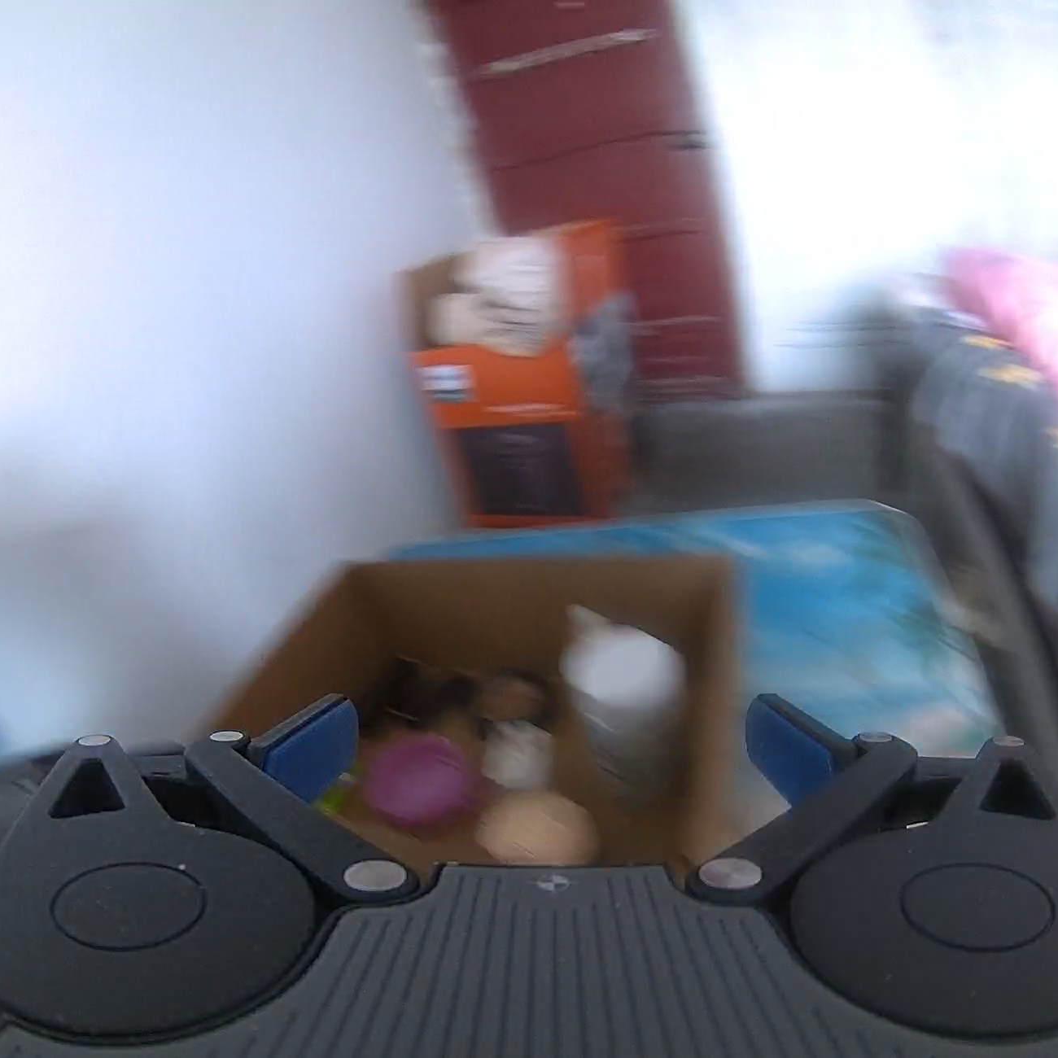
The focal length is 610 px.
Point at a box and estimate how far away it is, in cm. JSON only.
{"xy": [533, 431], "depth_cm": 141.2}
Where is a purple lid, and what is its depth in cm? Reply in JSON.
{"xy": [420, 784], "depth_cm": 40.6}
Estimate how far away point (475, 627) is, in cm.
47.0
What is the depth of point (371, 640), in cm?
49.9
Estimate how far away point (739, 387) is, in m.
1.96
